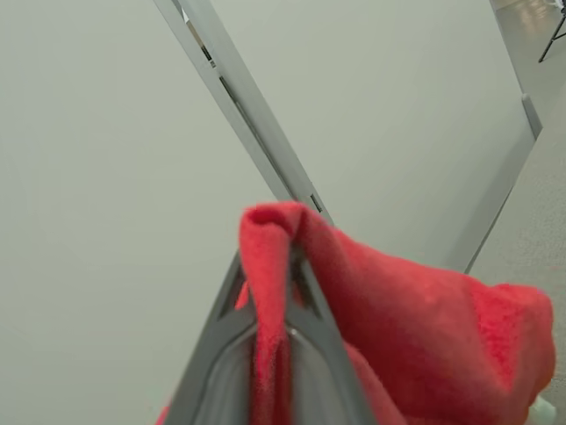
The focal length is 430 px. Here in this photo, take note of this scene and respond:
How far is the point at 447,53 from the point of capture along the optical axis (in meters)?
1.067

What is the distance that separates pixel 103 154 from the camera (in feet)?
1.746

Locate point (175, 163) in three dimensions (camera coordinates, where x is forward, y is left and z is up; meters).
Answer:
(0.599, 0.150, 0.068)

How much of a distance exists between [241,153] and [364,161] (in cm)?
28.3

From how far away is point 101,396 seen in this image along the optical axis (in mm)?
493

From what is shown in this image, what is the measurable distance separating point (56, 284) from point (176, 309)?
16.1 centimetres

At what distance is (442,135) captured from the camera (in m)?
1.025

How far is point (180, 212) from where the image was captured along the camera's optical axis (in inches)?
23.49

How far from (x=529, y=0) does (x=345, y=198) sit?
3218mm

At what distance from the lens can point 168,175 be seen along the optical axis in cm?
59.0

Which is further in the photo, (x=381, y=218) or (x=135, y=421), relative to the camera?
(x=381, y=218)

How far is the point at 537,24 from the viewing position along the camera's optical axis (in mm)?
2651

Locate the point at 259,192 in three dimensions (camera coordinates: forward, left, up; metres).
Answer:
(0.690, 0.038, 0.032)

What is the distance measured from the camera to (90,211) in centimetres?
51.6

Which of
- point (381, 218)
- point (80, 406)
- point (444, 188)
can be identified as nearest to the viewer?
point (80, 406)

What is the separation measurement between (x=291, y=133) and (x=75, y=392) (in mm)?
514

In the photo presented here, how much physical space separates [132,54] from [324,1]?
40.1 cm

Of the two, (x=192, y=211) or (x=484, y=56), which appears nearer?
(x=192, y=211)

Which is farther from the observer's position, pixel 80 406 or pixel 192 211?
pixel 192 211

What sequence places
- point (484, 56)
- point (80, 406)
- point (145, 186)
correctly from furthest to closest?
point (484, 56), point (145, 186), point (80, 406)

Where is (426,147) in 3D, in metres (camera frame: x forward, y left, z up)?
(0.982, -0.317, 0.144)

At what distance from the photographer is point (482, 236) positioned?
111.1 cm

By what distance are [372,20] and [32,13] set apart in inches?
25.05
